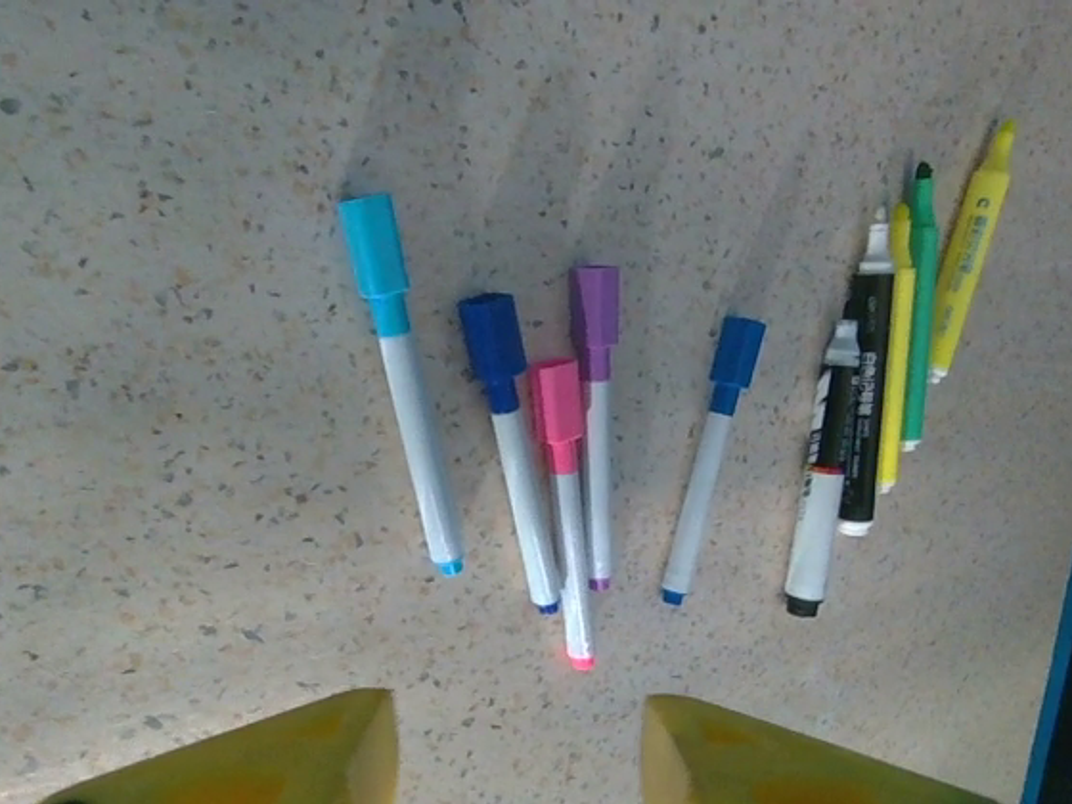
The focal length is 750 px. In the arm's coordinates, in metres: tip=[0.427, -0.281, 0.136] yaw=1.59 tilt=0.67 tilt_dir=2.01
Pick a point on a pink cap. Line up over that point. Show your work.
Pink cap: at (556, 387)
Spot straight below the gripper: (243, 511)
Gap right in the image ≈ 0.091 m
Gap up in the image ≈ 0.026 m
Image right, in the arm's axes = (cos(yaw), sin(yaw)) = (cos(1.59), sin(1.59)) = (-0.019, 1.000)
Image up, in the arm's axes = (-sin(yaw), cos(yaw)) = (-1.000, -0.019)
Move = gap right × image right + gap up × image up = 0.091 × (-0.019, 1.000) + 0.026 × (-1.000, -0.019) = (-0.028, 0.091) m
Goal = tip + move = (0.427, -0.281) + (-0.028, 0.091) = (0.399, -0.190) m
Distance to move = √((-0.028)² + 0.091²) = 0.095 m
Already lined up (within 0.02 m)? 0.095 ≥ 0.02, so no
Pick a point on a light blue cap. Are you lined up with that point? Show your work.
Light blue cap: at (368, 219)
Spot straight below the gripper: (243, 511)
Gap right in the image ≈ 0.031 m
Gap up in the image ≈ 0.071 m
Image right, in the arm's axes = (cos(yaw), sin(yaw)) = (cos(1.59), sin(1.59)) = (-0.019, 1.000)
Image up, in the arm's axes = (-sin(yaw), cos(yaw)) = (-1.000, -0.019)
Move = gap right × image right + gap up × image up = 0.031 × (-0.019, 1.000) + 0.071 × (-1.000, -0.019) = (-0.072, 0.030) m
Goal = tip + move = (0.427, -0.281) + (-0.072, 0.030) = (0.355, -0.251) m
Distance to move = √((-0.072)² + 0.030²) = 0.078 m
Lined up (within 0.02 m)? 0.078 ≥ 0.02, so no
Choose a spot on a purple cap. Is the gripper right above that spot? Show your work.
Purple cap: at (594, 282)
Spot straight below the gripper: (243, 511)
Gap right in the image ≈ 0.103 m
Gap up in the image ≈ 0.057 m
Image right, in the arm's axes = (cos(yaw), sin(yaw)) = (cos(1.59), sin(1.59)) = (-0.019, 1.000)
Image up, in the arm's axes = (-sin(yaw), cos(yaw)) = (-1.000, -0.019)
Move = gap right × image right + gap up × image up = 0.103 × (-0.019, 1.000) + 0.057 × (-1.000, -0.019) = (-0.059, 0.102) m
Goal = tip + move = (0.427, -0.281) + (-0.059, 0.102) = (0.368, -0.179) m
Distance to move = √((-0.059)² + 0.102²) = 0.118 m
Lined up (within 0.02 m)? 0.118 ≥ 0.02, so no
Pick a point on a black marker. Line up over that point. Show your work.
Black marker: at (875, 276)
Spot straight below the gripper: (243, 511)
Gap right in the image ≈ 0.249 m
Gap up in the image ≈ 0.060 m
Image right, in the arm's axes = (cos(yaw), sin(yaw)) = (cos(1.59), sin(1.59)) = (-0.019, 1.000)
Image up, in the arm's axes = (-sin(yaw), cos(yaw)) = (-1.000, -0.019)
Move = gap right × image right + gap up × image up = 0.249 × (-0.019, 1.000) + 0.060 × (-1.000, -0.019) = (-0.065, 0.248) m
Goal = tip + move = (0.427, -0.281) + (-0.065, 0.248) = (0.362, -0.033) m
Distance to move = √((-0.065)² + 0.248²) = 0.256 m
Already lined up (within 0.02 m)? 0.256 ≥ 0.02, so no
